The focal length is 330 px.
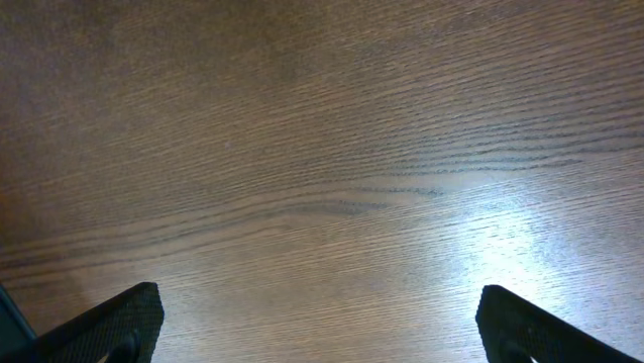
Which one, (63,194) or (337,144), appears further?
(63,194)

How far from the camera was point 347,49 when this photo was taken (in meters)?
0.173

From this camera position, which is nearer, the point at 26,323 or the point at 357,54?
the point at 357,54

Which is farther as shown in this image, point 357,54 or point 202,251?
point 202,251

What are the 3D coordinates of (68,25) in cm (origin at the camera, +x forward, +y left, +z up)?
(17.7, 14.0, 8.5)

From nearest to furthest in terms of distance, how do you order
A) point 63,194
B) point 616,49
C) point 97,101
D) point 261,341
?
point 616,49 → point 97,101 → point 63,194 → point 261,341

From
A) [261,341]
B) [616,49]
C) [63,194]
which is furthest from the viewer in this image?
[261,341]

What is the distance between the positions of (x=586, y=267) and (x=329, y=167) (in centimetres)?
17.7

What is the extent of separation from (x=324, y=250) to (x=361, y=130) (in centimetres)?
8.2

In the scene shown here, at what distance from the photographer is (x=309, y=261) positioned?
0.220m

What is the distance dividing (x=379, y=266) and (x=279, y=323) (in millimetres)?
87

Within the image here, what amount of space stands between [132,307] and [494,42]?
19.1 centimetres

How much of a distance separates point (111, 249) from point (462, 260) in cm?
23.9

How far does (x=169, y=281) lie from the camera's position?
0.233 meters

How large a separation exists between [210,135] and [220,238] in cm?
6.9

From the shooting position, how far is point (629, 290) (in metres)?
0.214

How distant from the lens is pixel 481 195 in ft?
0.644

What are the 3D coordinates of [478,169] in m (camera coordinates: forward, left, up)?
(0.191, -0.091, 0.007)

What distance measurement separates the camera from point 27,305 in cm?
25.0

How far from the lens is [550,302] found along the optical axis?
22.1 centimetres

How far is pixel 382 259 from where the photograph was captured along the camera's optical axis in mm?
216

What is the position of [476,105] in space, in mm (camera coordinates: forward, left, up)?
(179, -84, 41)

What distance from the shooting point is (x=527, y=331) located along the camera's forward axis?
0.242 feet
